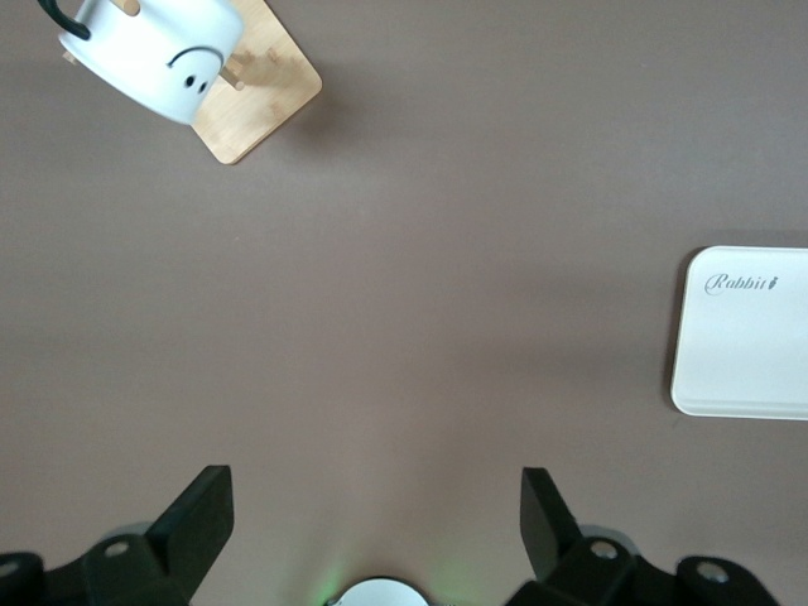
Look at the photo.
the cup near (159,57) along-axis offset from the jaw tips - 16.8 centimetres
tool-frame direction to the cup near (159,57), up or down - Up
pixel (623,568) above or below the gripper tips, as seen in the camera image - Below
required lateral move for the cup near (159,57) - Left
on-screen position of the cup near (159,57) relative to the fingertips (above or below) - Above
